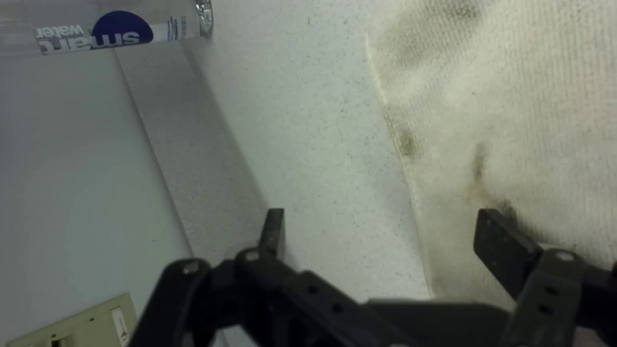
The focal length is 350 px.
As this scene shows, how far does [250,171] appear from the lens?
46.2 centimetres

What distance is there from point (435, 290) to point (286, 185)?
19.5 centimetres

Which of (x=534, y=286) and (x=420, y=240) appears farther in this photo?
(x=420, y=240)

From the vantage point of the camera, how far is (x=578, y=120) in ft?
0.419

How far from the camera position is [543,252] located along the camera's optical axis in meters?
0.119

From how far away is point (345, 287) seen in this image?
0.323m

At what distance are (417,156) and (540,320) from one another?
5.03 inches

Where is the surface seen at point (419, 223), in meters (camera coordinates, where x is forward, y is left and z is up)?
(0.214, -0.066, -0.030)

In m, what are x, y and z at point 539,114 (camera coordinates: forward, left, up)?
(0.139, -0.090, 0.023)

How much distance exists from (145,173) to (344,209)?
32.7 centimetres

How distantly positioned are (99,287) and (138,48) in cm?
36.7

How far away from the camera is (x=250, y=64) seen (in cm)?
36.1

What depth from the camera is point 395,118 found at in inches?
7.95

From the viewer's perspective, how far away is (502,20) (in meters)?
0.140

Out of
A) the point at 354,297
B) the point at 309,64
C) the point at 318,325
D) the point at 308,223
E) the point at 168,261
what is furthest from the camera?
the point at 168,261

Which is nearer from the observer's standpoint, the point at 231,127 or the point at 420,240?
the point at 420,240

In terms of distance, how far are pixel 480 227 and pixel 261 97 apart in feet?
0.858

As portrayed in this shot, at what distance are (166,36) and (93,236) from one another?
25.7 centimetres

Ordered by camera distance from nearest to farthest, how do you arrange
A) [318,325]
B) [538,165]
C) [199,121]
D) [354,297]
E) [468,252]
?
[318,325] → [538,165] → [468,252] → [354,297] → [199,121]

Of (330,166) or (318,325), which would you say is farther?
(330,166)

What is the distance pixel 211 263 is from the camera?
0.438 meters

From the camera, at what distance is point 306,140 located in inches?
12.09

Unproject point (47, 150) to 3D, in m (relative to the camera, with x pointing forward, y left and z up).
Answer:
(0.470, 0.348, 0.032)
